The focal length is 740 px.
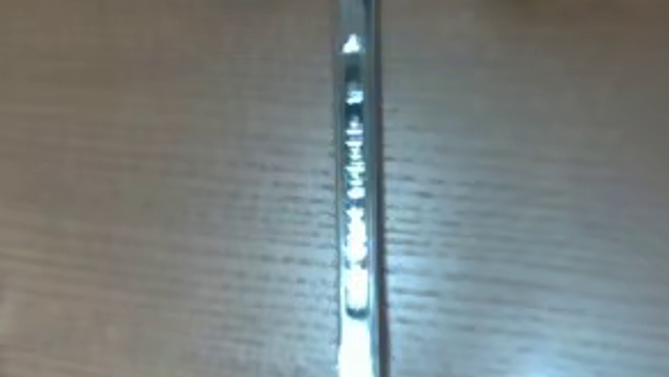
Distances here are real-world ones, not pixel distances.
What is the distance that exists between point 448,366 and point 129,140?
0.10m

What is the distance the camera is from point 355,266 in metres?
0.19

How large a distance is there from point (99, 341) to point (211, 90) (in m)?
0.08

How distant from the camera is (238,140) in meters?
0.19

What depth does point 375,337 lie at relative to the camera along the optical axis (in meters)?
0.20

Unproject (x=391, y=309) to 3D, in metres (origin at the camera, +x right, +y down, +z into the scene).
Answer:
(0.015, 0.031, 0.198)

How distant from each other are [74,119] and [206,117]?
0.04 metres

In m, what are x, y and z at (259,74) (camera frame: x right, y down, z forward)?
(-0.019, -0.028, 0.181)

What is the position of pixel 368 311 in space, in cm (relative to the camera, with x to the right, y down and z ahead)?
(0.9, 3.2, 19.4)

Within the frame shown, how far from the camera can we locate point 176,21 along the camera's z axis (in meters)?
0.18

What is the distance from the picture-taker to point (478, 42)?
0.563 ft

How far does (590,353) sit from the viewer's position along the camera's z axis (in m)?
0.19

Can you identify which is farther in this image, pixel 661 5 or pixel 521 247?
pixel 521 247

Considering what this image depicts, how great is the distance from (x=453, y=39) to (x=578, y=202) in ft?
0.17

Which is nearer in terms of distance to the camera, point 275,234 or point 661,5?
point 661,5

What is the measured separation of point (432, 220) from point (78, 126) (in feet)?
0.31

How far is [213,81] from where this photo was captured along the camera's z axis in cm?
18.3

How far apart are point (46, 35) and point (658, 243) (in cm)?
16.0

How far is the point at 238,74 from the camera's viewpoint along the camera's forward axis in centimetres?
18.2

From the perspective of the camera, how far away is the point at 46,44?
18.6 centimetres
